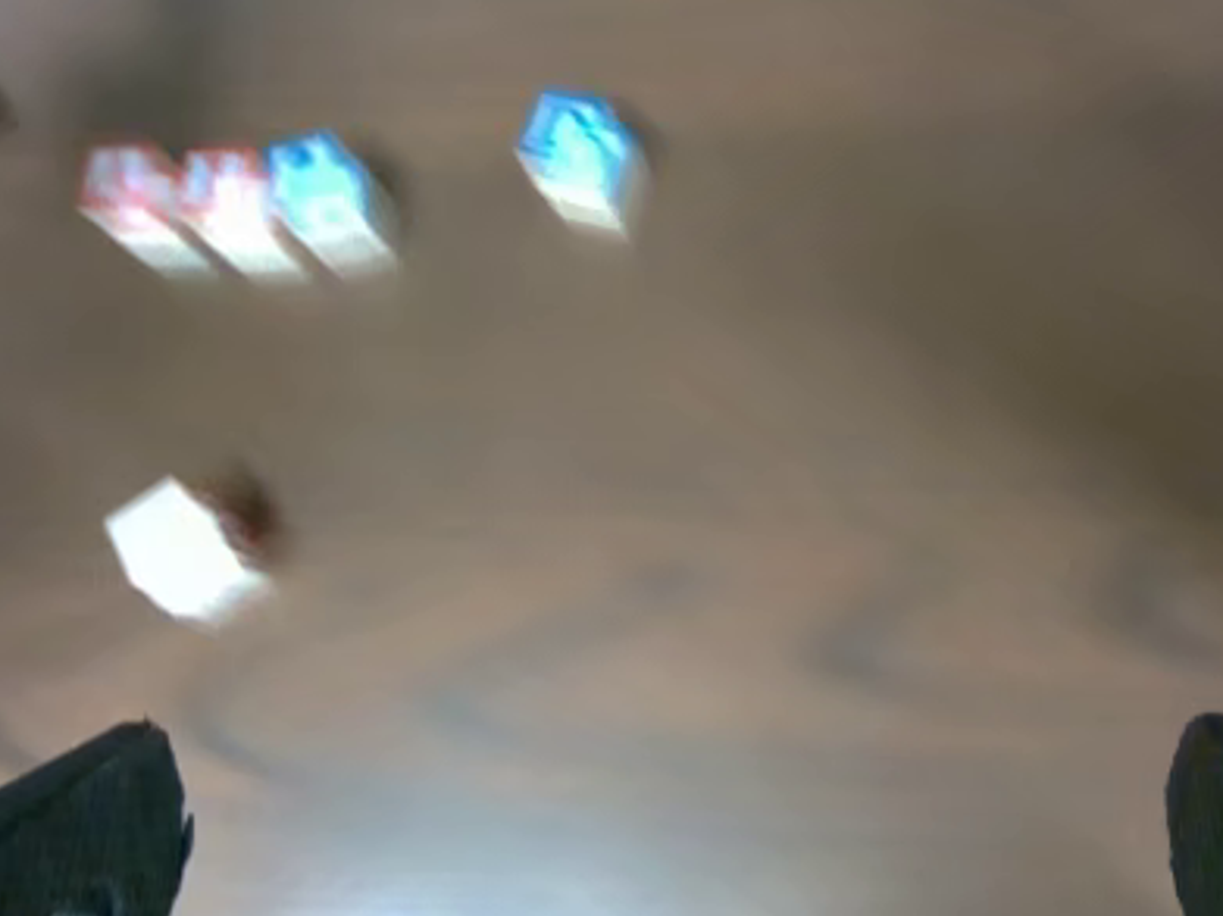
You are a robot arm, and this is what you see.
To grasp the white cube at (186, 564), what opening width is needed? 4.0 centimetres
